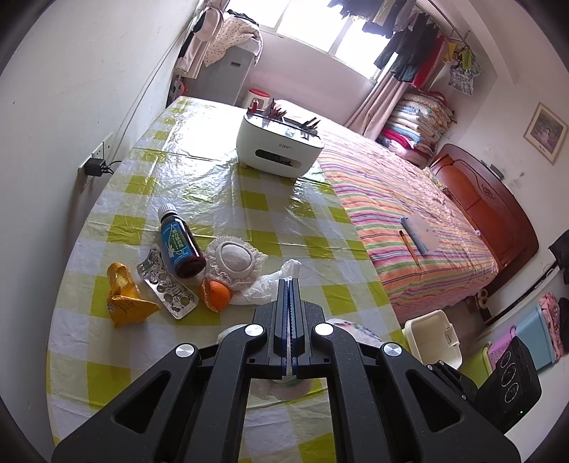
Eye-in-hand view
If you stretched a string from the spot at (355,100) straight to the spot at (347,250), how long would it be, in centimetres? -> 287.5 cm
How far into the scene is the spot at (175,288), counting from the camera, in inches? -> 9.6 in
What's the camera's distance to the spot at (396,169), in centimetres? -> 129.0 cm
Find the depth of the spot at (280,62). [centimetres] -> 198.5 cm
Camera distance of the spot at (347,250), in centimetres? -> 45.0 cm
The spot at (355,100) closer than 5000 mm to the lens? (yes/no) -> yes
